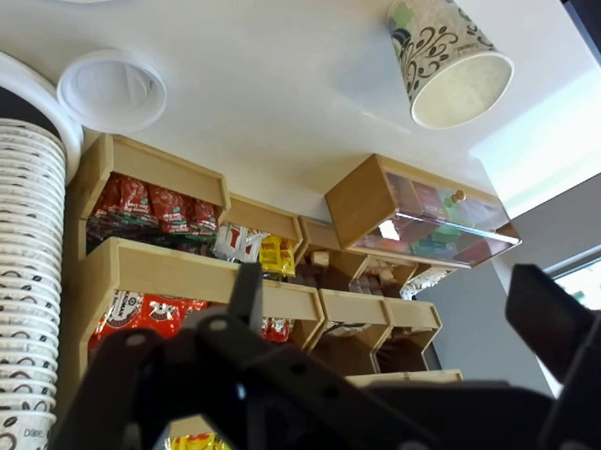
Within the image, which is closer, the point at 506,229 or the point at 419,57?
the point at 419,57

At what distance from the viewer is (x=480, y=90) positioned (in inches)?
16.18

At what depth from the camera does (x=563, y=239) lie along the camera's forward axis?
2374 mm

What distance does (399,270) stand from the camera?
83.7 cm

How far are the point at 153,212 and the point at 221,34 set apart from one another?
0.202 m

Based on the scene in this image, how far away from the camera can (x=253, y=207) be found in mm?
664

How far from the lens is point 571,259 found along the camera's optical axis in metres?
2.372

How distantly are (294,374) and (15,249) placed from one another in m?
0.349

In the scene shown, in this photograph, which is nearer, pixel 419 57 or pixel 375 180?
pixel 419 57

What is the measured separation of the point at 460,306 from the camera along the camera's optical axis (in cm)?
269.1

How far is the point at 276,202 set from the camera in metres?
0.680

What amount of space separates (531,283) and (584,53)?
530mm

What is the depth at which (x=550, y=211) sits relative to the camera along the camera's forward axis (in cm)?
243.4

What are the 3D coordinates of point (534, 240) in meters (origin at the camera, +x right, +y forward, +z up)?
(1.250, 2.467, -0.086)

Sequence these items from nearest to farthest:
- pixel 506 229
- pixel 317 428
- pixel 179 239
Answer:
pixel 317 428
pixel 179 239
pixel 506 229

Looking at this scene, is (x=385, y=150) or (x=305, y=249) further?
(x=305, y=249)

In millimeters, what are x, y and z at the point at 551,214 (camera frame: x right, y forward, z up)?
(1319, 2427, 54)

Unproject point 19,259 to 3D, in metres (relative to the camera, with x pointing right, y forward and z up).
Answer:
(-0.219, 0.357, -0.027)

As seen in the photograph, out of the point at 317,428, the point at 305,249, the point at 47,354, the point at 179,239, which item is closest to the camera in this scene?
the point at 317,428

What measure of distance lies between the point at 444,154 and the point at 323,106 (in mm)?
239

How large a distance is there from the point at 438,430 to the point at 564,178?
2.911 feet

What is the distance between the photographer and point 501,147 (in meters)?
0.693

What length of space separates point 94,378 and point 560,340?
12.0 centimetres
